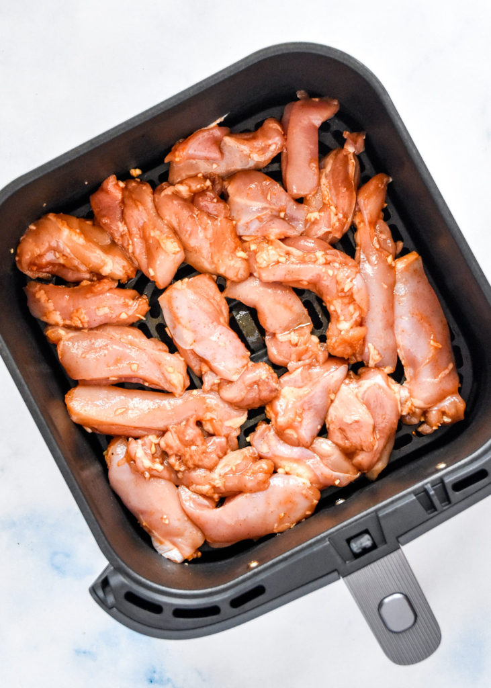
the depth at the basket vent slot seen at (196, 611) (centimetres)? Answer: 46.2 cm.
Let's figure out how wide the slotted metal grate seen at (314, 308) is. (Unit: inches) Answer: 8.2 in.
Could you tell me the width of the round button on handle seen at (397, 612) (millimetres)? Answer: 18 mm.
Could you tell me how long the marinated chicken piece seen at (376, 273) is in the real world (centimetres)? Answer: 10.4 cm.
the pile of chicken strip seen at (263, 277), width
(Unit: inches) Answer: 8.5 in.
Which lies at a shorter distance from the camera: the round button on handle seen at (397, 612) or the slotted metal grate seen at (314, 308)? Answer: The round button on handle.
